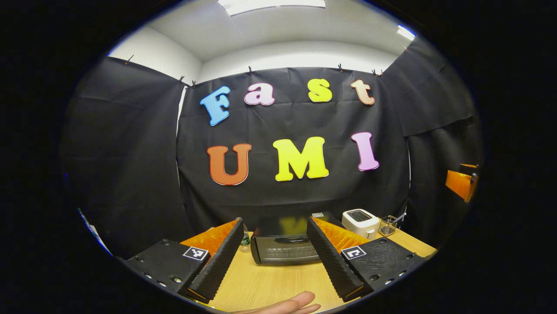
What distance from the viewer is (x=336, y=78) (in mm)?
909

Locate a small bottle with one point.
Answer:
(245, 239)

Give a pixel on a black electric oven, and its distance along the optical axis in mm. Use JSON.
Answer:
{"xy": [285, 245], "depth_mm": 372}

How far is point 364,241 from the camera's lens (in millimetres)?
76

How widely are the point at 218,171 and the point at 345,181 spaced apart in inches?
31.69

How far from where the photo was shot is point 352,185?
0.764m

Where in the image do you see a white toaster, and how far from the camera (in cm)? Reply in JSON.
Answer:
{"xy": [360, 222], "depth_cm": 41.6}

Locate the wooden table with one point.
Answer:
[269,283]

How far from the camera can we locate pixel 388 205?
65.1cm

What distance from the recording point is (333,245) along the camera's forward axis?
0.269 ft

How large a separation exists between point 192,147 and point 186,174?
0.723 feet

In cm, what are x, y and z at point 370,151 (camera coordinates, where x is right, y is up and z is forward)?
(62.6, 6.8, 77.0)

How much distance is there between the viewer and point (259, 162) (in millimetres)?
843

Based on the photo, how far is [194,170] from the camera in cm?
83.6

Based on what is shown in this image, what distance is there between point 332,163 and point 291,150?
0.894 feet

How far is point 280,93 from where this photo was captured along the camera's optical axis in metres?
0.901

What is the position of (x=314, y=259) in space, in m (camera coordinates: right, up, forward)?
(0.137, -0.406, 0.368)

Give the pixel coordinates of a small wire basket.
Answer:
(387, 226)

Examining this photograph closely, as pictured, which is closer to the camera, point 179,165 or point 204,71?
point 179,165

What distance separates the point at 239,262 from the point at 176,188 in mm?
685

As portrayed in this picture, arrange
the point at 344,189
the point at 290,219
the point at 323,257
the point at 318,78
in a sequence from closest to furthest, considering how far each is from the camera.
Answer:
1. the point at 323,257
2. the point at 290,219
3. the point at 344,189
4. the point at 318,78

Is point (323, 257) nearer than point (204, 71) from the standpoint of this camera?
Yes
